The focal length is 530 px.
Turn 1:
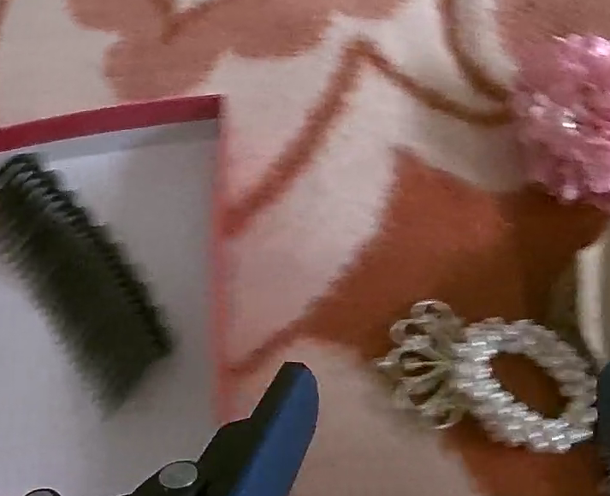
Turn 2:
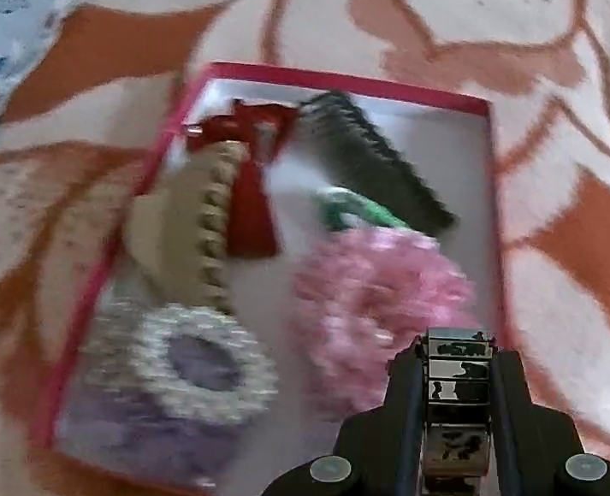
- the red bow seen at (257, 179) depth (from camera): 32.4 cm.
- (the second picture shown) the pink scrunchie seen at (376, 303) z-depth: 25.7 cm.
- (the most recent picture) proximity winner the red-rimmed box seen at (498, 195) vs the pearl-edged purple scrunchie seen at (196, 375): The pearl-edged purple scrunchie.
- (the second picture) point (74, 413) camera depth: 25.8 cm.
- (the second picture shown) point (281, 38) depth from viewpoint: 44.8 cm.
